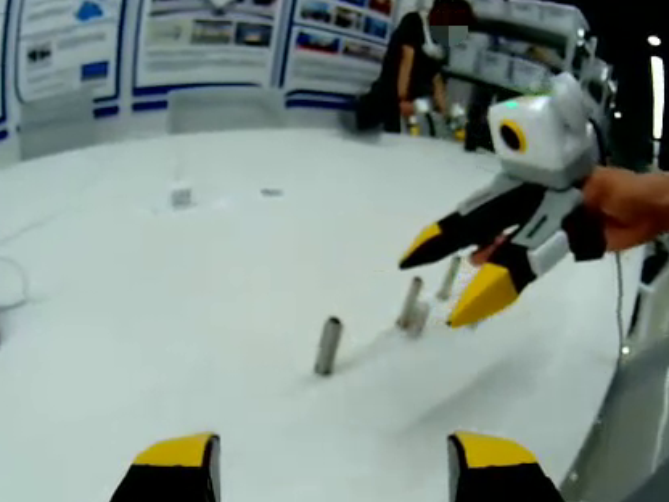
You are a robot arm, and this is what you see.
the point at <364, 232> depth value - 52.3 cm
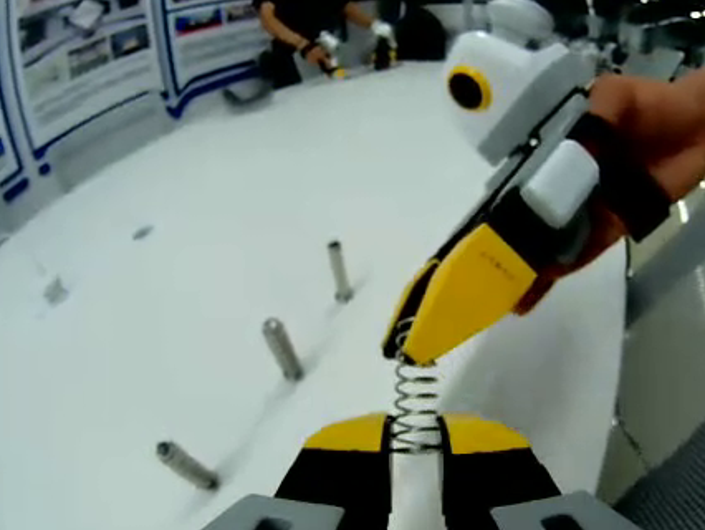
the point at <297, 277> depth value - 34.7 cm
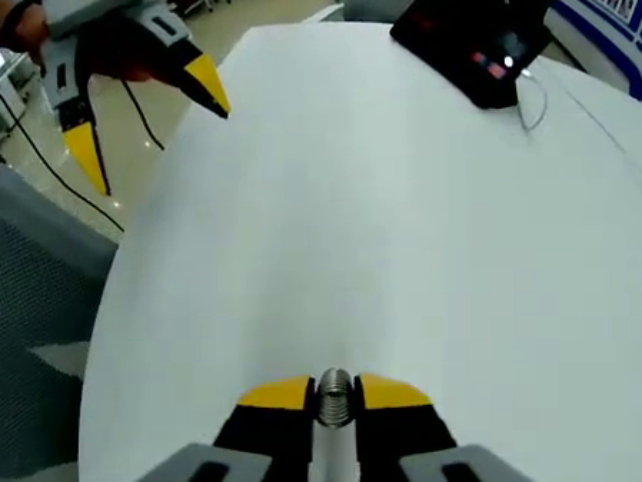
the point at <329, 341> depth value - 19.9 cm
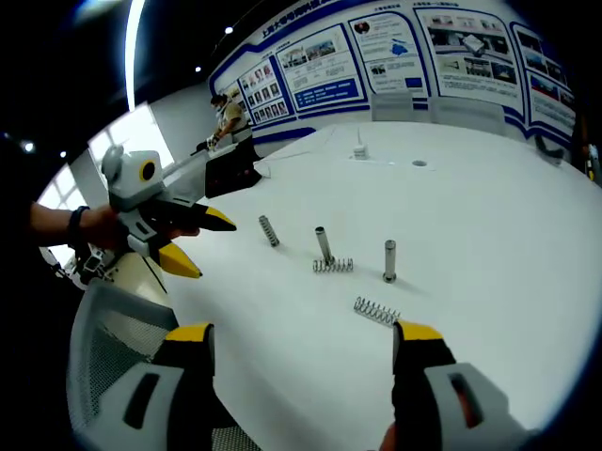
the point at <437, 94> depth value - 122.8 cm
